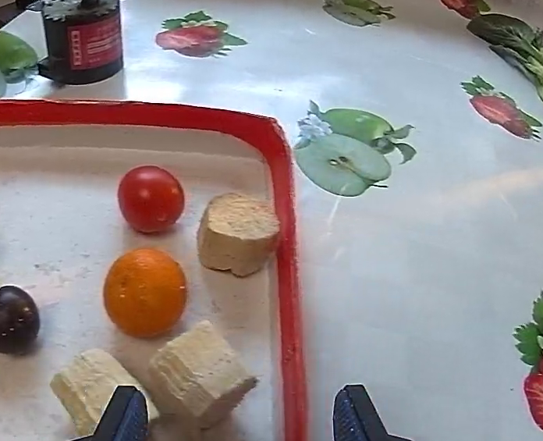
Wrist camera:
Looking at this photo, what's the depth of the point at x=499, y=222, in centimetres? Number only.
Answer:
27.9
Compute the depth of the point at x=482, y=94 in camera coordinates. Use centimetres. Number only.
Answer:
39.4
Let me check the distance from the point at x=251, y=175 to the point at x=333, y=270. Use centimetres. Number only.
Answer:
7.1
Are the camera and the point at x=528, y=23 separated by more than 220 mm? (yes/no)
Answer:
yes
